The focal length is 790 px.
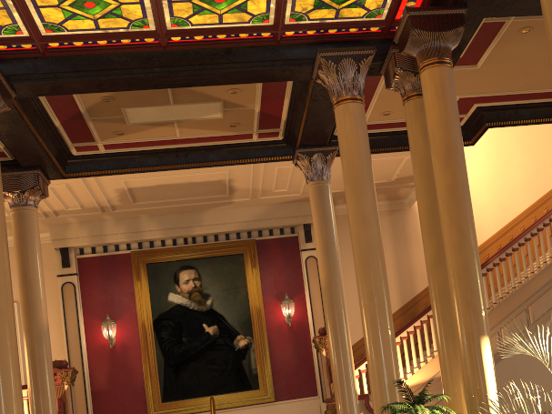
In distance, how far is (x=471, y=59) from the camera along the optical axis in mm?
10599

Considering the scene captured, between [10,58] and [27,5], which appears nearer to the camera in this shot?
[27,5]

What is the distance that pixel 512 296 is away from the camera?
13346 millimetres

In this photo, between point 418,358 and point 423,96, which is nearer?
point 423,96

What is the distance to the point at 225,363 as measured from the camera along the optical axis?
643 inches

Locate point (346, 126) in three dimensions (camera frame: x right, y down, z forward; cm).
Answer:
(80, -89, 917)

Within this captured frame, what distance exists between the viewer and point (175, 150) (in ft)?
41.5

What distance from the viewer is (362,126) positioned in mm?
9186

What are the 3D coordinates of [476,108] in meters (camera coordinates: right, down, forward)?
(3.07, -1.52, 12.30)

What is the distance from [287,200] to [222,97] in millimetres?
5914

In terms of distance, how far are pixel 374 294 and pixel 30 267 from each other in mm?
5453

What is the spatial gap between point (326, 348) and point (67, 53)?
20.0 ft

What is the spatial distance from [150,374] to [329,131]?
7.07m

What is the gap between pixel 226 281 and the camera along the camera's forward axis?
16789 millimetres

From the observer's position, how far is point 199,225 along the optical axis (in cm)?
1671

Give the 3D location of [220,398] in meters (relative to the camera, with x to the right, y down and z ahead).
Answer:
(-1.11, 3.91, 16.10)

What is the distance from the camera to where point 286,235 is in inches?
674

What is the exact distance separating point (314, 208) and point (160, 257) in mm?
5510

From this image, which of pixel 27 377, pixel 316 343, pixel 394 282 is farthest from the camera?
pixel 394 282

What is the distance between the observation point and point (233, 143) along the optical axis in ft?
41.7

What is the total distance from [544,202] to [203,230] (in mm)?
7747

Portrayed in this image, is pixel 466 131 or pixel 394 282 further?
pixel 394 282

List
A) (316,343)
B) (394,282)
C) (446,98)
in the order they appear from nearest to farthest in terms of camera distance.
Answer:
(446,98) < (316,343) < (394,282)
